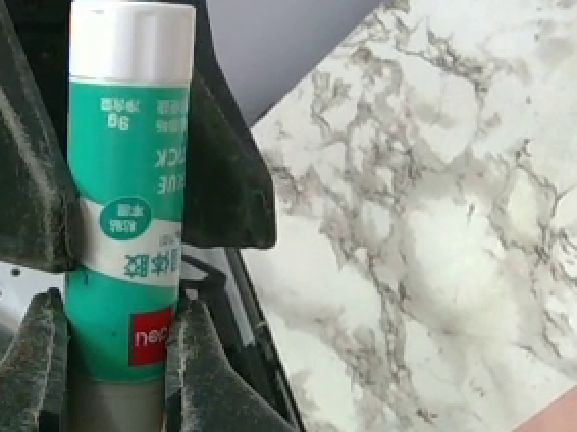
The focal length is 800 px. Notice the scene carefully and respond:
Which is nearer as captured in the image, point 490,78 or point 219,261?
point 490,78

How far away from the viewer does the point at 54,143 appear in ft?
0.41

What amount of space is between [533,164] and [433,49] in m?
0.16

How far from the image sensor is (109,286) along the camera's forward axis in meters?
0.12

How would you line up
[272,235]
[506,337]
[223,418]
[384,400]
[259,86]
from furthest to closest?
[259,86]
[384,400]
[506,337]
[272,235]
[223,418]

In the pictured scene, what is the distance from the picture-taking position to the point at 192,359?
0.352ft

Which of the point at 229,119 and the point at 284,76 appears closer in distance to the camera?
the point at 229,119

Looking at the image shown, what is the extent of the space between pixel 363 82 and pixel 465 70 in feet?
0.33

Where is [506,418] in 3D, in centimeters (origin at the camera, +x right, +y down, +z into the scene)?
(11.3, 10.7, 44.2)

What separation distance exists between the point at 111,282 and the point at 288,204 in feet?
1.78

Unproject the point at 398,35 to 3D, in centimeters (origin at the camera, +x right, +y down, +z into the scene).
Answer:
(8.9, -15.0, 68.4)

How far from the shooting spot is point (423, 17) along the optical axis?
2.211ft

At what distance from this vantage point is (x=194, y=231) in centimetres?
15.3

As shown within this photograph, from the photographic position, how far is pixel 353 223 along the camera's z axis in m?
0.60

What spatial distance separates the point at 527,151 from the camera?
529 millimetres

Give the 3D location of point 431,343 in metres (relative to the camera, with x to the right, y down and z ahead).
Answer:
(0.084, 0.077, 0.500)

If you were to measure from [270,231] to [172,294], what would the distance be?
0.02 meters

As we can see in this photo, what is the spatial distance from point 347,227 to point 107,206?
0.49 meters

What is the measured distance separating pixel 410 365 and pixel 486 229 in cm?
9.7

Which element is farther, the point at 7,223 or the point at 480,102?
the point at 480,102

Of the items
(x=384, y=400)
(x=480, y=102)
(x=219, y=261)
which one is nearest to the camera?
(x=384, y=400)

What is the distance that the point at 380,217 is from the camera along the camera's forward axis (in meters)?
0.58

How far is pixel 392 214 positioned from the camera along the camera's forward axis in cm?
57.8
